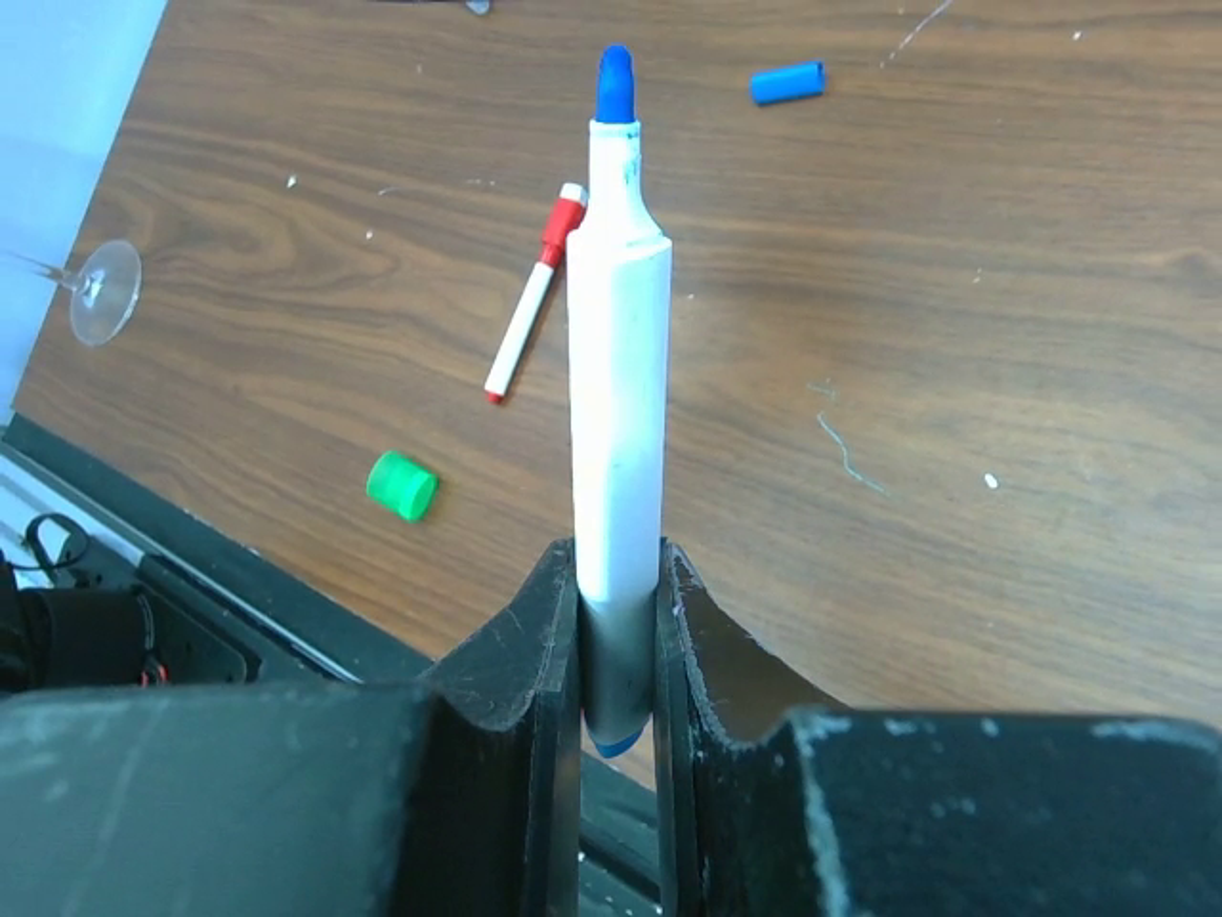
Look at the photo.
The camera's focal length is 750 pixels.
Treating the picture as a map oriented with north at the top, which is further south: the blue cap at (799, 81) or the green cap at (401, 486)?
The green cap.
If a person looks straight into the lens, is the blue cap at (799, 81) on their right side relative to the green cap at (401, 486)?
No.
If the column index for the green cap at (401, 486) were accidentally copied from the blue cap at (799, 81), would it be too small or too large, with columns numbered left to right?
Too large.
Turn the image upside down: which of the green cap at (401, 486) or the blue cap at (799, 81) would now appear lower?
The blue cap.
